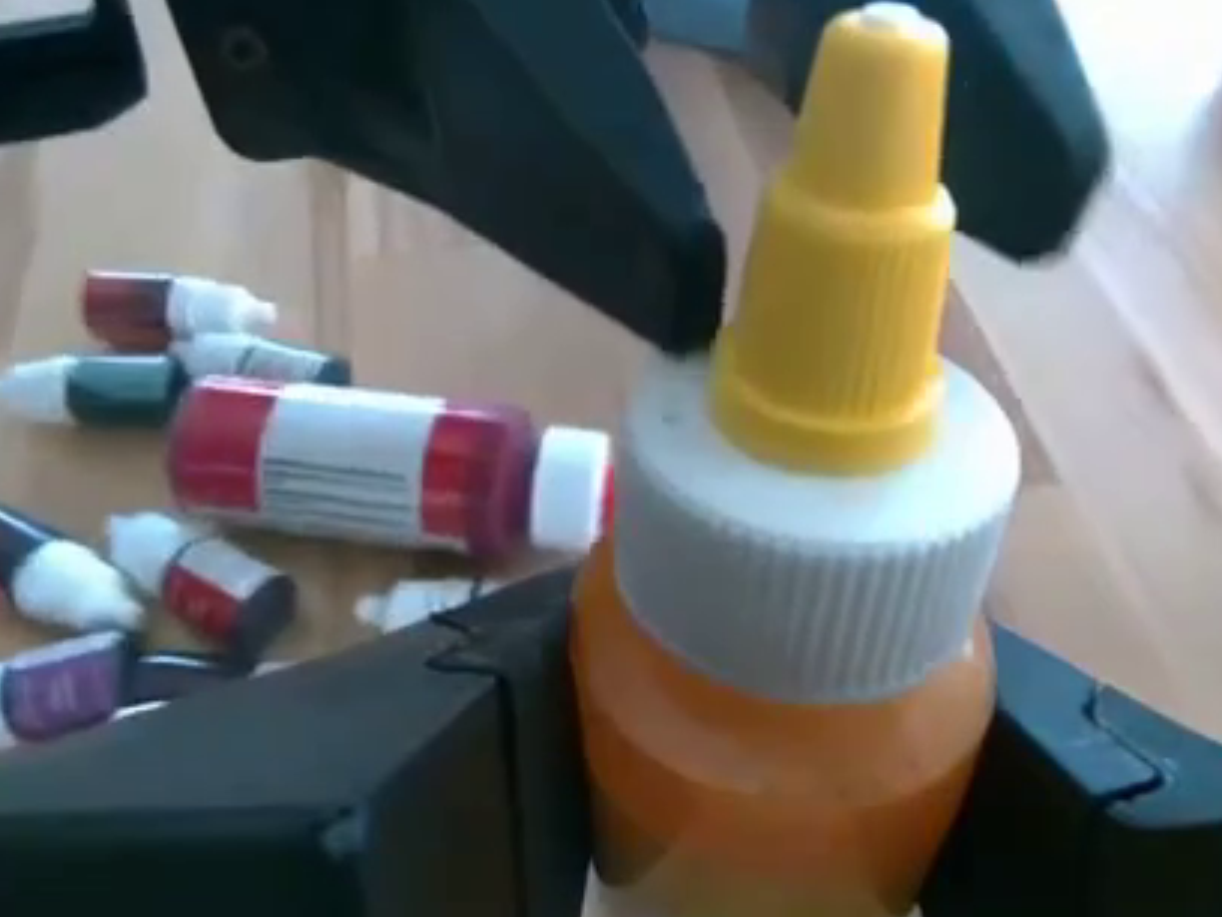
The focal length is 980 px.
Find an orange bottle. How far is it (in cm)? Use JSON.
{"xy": [780, 645], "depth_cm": 6.4}
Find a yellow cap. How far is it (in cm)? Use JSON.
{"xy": [828, 373], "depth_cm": 6.0}
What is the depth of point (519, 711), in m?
0.07
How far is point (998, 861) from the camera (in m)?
0.07
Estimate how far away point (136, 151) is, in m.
0.32
